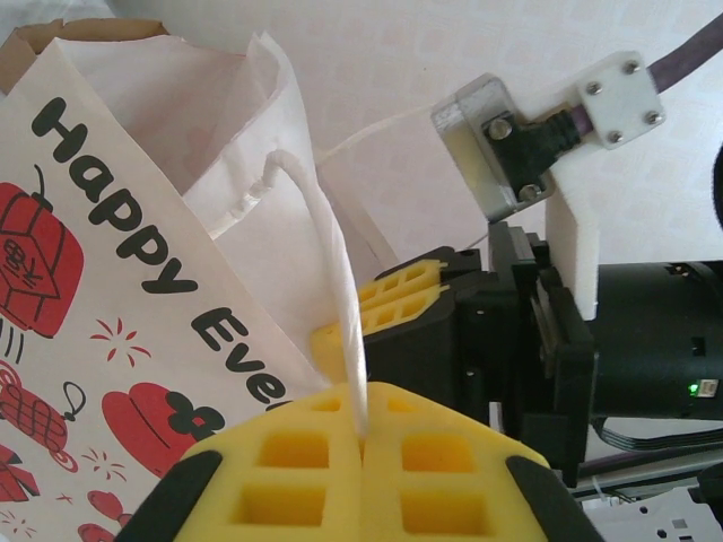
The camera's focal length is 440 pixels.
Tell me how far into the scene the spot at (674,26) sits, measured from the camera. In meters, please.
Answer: 0.453m.
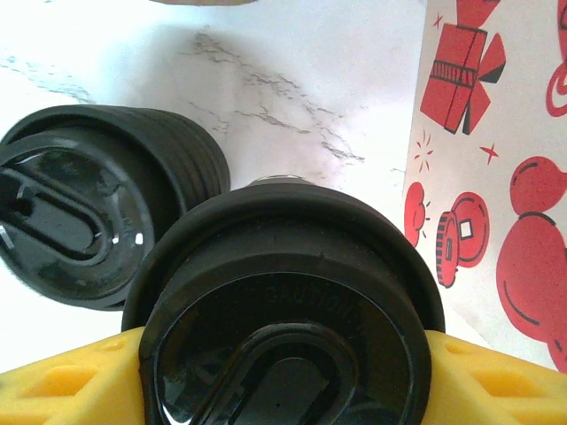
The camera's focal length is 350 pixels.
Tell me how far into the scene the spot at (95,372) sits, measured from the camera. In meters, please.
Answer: 0.069m.
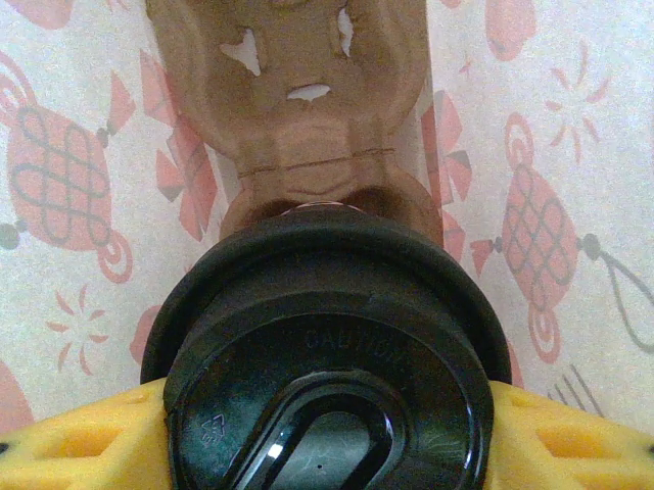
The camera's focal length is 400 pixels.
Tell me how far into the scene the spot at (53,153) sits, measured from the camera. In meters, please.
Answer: 0.100m.
